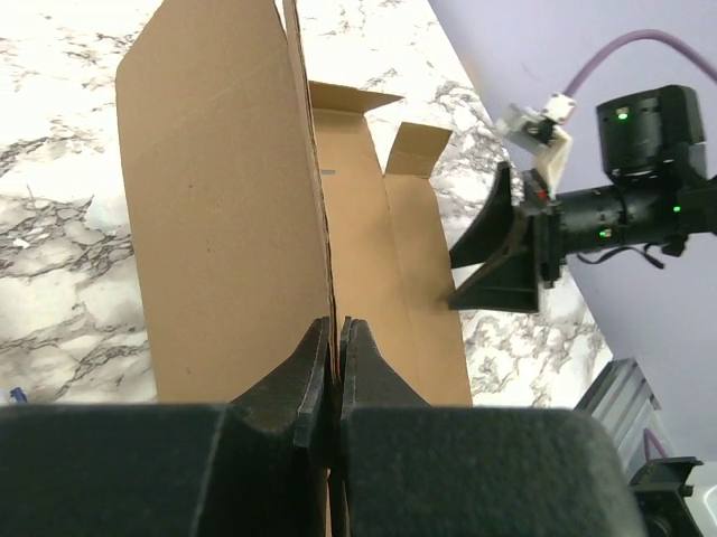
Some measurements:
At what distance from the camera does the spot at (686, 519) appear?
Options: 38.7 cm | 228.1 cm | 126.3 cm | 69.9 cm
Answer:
38.7 cm
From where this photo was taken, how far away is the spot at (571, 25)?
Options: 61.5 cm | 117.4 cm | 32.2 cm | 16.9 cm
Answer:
61.5 cm
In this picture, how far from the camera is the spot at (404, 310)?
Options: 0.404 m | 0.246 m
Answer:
0.404 m
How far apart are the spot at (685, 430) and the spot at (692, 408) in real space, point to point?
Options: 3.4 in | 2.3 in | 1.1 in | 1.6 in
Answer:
1.6 in
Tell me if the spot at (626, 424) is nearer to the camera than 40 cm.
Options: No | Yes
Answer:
No
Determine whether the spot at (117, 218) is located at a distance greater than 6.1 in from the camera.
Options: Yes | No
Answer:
Yes
